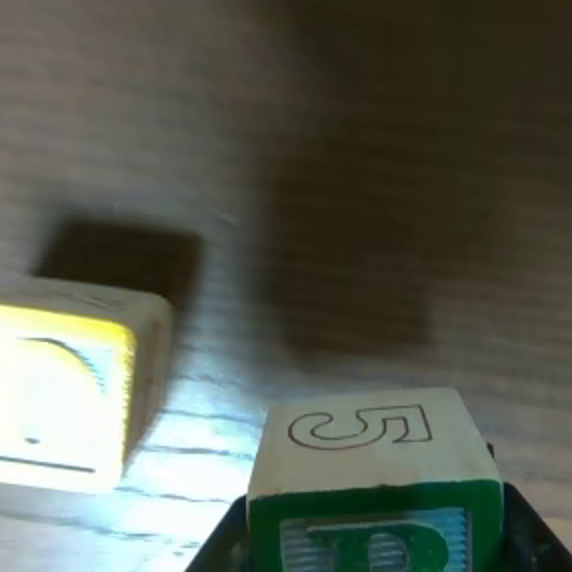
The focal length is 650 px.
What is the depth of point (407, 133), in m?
0.13
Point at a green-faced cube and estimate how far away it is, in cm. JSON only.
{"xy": [375, 489], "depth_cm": 7.5}
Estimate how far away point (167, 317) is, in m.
0.13
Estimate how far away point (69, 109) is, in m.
0.13
